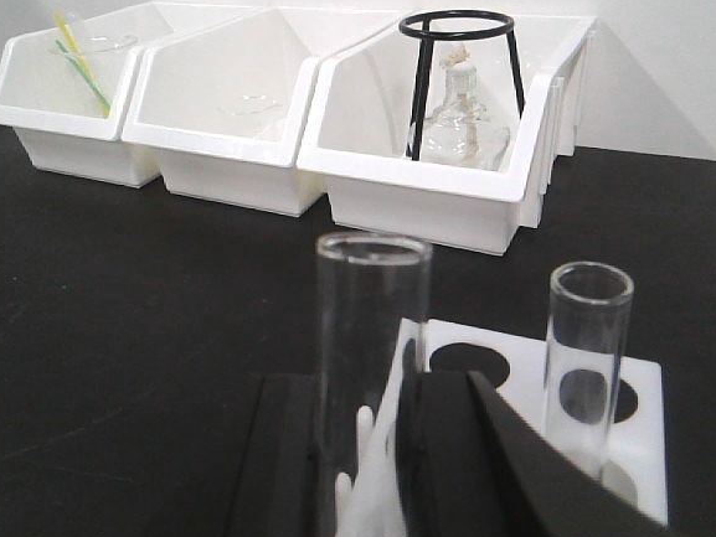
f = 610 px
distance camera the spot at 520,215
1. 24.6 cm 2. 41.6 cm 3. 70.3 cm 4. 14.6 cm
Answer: 2
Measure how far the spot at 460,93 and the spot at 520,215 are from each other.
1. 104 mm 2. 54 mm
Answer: 1
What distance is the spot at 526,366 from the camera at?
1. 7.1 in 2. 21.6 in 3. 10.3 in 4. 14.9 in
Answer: 1
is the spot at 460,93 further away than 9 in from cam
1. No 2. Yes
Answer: 2
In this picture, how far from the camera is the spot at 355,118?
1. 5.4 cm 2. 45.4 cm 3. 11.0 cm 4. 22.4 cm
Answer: 2
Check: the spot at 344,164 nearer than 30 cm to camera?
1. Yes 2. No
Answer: 2
